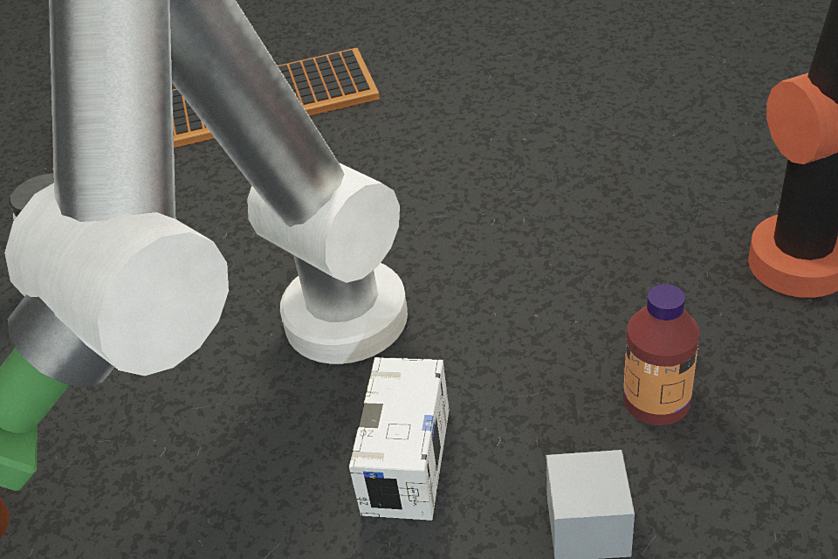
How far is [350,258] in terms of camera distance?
2.946 ft

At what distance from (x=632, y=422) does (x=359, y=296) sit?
28.3 cm

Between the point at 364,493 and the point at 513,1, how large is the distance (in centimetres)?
92.6

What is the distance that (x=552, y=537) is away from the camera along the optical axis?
2.654 feet

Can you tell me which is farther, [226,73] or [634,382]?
[634,382]

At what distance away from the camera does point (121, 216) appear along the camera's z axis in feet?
1.987

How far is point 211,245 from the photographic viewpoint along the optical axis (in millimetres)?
621

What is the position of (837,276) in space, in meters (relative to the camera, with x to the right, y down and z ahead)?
(0.408, -0.003, 0.961)

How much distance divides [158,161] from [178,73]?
0.125 metres

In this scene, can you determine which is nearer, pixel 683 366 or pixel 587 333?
pixel 683 366

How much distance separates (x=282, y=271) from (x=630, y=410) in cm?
41.6

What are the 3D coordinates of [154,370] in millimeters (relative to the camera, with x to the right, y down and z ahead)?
(-168, 58, 627)

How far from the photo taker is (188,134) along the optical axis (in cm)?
129.1

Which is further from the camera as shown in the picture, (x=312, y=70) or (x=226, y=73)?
(x=312, y=70)

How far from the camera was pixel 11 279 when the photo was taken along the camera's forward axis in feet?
2.107

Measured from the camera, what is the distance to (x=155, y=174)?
621 millimetres

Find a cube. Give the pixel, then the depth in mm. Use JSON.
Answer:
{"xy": [589, 505], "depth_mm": 758}

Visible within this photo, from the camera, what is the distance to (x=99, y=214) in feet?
1.982
